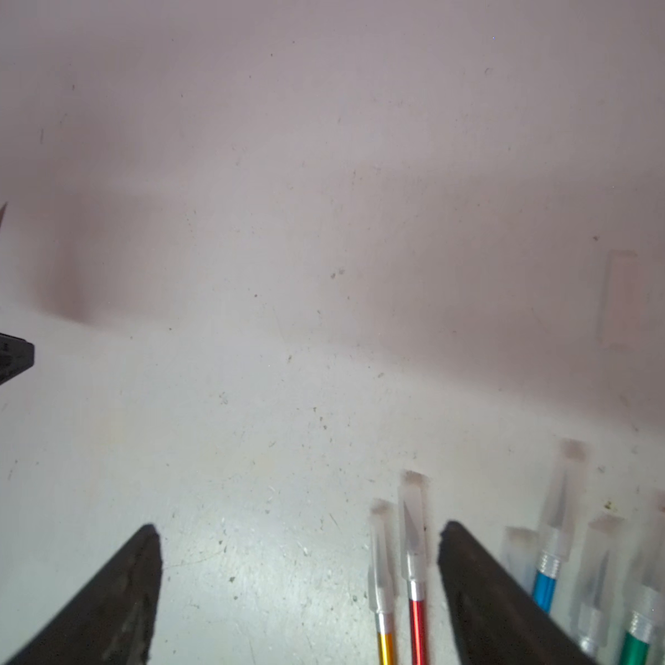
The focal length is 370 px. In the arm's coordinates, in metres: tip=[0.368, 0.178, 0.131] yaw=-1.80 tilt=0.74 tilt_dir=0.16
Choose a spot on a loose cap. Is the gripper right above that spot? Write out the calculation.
Loose cap: pixel (620, 300)
Spot straight below the gripper: (377, 476)
Offset right in the image ~ 0.121 m
Offset up in the image ~ 0.082 m
Image right, in the arm's axes = (cos(yaw), sin(yaw)) = (cos(-1.80), sin(-1.80)) = (-0.227, -0.974)
Image up, in the arm's axes = (-sin(yaw), cos(yaw)) = (0.974, -0.227)
Move = offset right * image right + offset up * image up = 0.121 * (-0.227, -0.974) + 0.082 * (0.974, -0.227) = (0.052, -0.136) m
Goal = tip + move = (0.368, 0.178) + (0.052, -0.136) = (0.420, 0.042) m
Distance to move = sqrt(0.052**2 + (-0.136)**2) = 0.146 m
Lined up (within 0.02 m)? 0.146 >= 0.02, so no
